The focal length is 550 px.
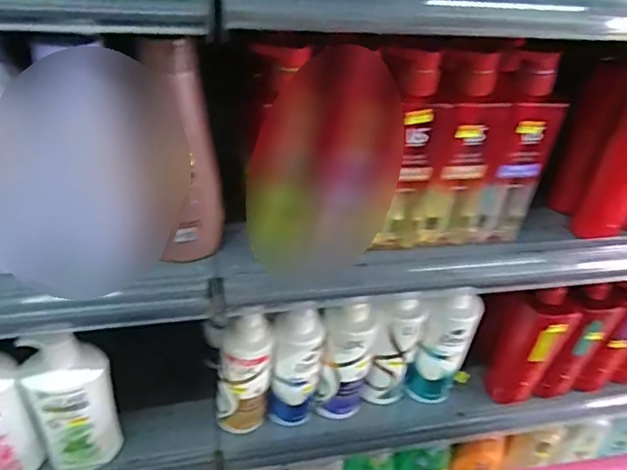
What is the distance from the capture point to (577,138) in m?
0.665

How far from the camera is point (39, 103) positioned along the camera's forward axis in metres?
0.447

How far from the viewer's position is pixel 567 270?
67.4cm

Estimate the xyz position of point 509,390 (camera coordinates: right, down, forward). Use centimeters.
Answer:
(31.3, 24.8, 88.1)

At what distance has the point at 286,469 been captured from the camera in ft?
2.991

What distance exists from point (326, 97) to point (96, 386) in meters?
0.422

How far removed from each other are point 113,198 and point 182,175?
0.221ft

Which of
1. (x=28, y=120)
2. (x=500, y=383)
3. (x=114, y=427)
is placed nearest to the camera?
(x=28, y=120)

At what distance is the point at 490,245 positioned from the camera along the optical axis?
2.146 ft

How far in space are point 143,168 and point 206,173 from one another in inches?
2.28

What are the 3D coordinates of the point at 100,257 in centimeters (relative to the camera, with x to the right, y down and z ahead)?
(-20.8, 2.1, 54.2)

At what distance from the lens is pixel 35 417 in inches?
25.62

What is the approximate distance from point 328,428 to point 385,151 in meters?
0.471

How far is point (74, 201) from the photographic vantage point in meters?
0.502

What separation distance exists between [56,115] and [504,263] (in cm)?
50.3

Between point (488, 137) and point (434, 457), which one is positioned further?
point (434, 457)

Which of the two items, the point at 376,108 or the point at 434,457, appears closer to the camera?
the point at 376,108

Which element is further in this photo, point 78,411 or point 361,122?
point 78,411

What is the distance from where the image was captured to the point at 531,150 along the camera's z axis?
22.64 inches

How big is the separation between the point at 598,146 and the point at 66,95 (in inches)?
22.10

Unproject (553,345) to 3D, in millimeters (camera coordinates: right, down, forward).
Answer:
(345, 159, 792)

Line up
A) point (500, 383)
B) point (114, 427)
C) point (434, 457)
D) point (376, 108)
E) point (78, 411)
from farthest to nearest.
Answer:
point (434, 457) → point (500, 383) → point (114, 427) → point (78, 411) → point (376, 108)

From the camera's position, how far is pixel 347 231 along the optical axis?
581 mm
